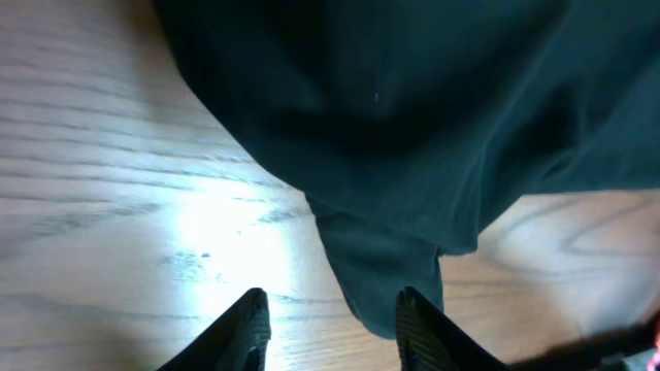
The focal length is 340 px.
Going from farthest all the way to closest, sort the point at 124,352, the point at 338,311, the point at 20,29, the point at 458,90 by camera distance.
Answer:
the point at 338,311, the point at 124,352, the point at 458,90, the point at 20,29

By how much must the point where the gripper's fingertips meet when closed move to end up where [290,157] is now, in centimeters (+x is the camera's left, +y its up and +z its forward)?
(1.6, 4.5, 4.0)

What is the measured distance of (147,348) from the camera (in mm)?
181

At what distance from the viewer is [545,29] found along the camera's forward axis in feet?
0.506

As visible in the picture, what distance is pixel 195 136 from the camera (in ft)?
0.469

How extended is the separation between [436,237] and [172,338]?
152mm

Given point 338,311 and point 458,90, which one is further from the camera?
point 338,311

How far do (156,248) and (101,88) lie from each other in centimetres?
7.5

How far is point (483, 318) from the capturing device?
0.293 meters

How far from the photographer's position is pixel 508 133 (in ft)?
0.626

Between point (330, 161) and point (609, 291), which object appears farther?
point (609, 291)

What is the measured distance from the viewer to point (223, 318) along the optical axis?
0.073 metres

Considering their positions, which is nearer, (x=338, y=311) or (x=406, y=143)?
(x=406, y=143)

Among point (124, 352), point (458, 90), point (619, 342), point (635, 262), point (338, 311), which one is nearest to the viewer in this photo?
point (458, 90)

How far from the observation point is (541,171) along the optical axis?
0.189 metres

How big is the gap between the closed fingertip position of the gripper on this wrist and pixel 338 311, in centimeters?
13.7

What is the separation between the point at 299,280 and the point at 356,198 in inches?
3.38

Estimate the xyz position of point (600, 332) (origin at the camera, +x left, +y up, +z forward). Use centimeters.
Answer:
(-33.0, -18.0, 40.8)

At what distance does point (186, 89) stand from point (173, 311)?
0.117 m

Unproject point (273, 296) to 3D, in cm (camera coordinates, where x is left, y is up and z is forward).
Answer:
(3.4, -6.5, 19.7)

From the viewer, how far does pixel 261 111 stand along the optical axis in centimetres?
13.4

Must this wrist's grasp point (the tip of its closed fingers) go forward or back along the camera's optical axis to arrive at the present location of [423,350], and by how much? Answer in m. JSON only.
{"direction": "back", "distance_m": 0.025}

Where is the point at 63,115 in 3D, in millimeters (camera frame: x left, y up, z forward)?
(100, 26, 123)

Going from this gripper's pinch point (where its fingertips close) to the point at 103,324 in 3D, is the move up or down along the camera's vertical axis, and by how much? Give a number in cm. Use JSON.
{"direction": "down", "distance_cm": 3.5}

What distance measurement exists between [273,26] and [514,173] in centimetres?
14.9

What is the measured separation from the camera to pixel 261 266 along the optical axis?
0.184 metres

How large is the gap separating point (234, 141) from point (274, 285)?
0.294ft
